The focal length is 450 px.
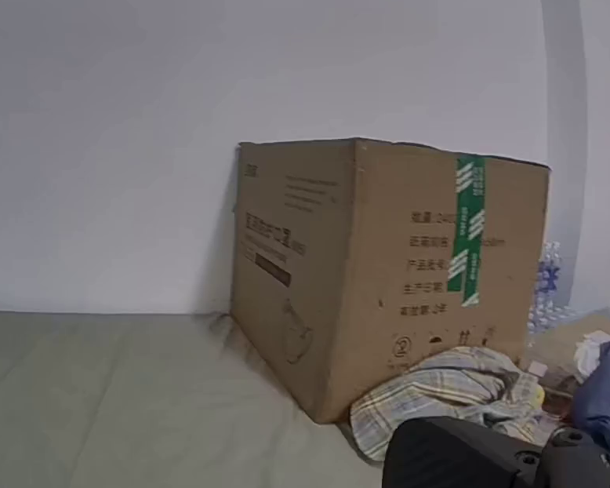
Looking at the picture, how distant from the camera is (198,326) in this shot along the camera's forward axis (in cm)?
114.7

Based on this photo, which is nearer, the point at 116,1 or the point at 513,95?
the point at 116,1

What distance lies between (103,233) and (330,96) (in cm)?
78.6

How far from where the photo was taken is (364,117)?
1392mm

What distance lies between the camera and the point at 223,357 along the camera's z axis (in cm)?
99.5

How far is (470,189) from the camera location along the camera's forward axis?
817mm

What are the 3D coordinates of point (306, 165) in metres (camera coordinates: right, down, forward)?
(0.005, -0.149, 0.862)

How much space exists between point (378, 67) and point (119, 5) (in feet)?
2.70

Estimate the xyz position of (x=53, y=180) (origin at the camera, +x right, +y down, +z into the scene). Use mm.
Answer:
(-648, -163, 1021)

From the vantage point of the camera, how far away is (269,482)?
23.33 inches

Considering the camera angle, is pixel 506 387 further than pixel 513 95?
No

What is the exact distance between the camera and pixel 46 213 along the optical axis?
1.03m

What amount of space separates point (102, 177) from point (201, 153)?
0.28 metres

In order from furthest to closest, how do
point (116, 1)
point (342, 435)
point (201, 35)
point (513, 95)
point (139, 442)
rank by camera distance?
point (513, 95) > point (201, 35) > point (116, 1) > point (342, 435) > point (139, 442)

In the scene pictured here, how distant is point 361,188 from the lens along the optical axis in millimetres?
711

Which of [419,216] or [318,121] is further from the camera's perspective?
[318,121]

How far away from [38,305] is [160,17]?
877mm

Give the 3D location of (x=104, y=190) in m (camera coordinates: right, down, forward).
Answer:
(-0.525, -0.142, 1.088)

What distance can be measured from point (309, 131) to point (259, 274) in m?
0.48

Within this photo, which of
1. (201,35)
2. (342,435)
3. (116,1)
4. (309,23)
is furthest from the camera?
(309,23)

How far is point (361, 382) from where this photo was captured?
2.594 feet

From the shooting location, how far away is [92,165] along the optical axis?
1.06 metres

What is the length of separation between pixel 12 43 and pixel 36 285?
673 mm
